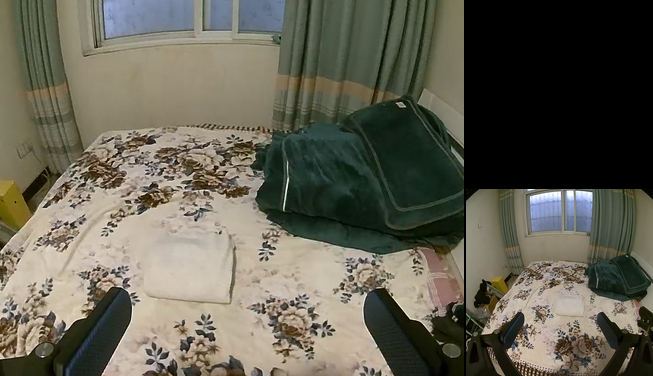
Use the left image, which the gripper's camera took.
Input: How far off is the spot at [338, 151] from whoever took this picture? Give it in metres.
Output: 1.009m
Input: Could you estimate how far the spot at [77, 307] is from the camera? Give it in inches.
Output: 27.9in
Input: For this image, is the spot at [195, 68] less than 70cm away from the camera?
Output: No
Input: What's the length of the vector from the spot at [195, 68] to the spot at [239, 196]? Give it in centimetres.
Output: 95.1cm
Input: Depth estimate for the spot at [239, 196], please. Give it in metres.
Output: 1.124m
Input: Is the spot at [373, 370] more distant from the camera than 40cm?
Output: Yes
